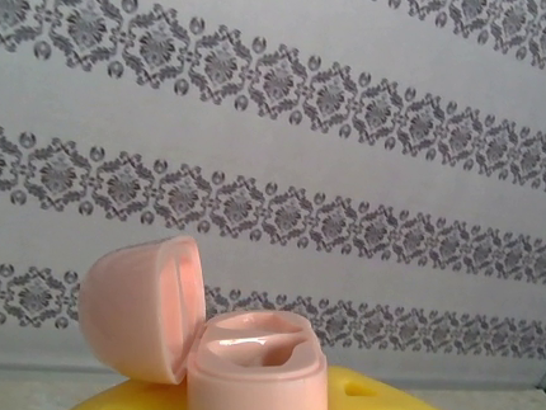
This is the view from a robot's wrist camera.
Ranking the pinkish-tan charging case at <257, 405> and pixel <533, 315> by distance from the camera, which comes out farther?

pixel <533, 315>

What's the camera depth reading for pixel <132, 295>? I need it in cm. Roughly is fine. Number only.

7

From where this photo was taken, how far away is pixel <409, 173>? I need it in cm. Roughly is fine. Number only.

58

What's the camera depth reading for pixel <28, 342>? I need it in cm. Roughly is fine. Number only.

51

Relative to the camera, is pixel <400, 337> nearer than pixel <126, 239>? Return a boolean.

False

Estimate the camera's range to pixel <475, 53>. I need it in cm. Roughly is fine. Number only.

55

